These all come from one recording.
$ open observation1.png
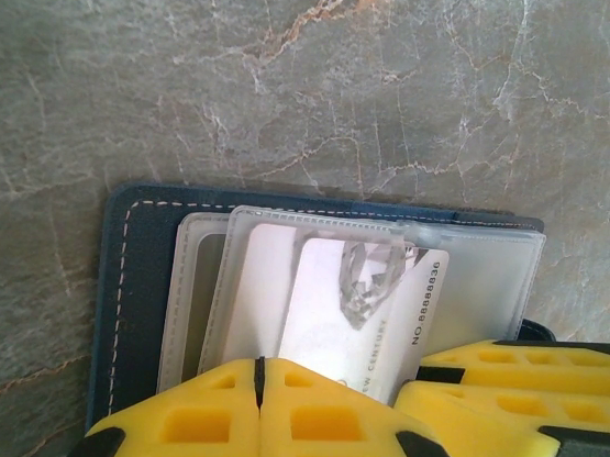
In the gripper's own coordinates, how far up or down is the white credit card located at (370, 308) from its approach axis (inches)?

up: 0.1 inches

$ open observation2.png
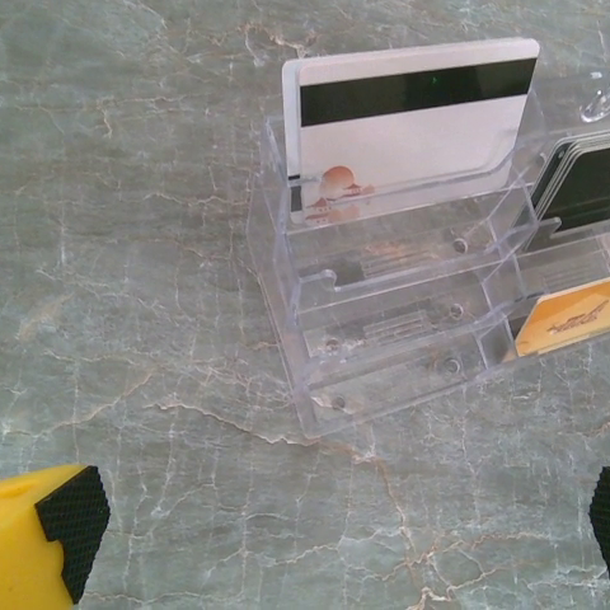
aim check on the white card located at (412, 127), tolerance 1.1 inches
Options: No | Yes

No

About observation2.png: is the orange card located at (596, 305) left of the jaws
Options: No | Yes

No

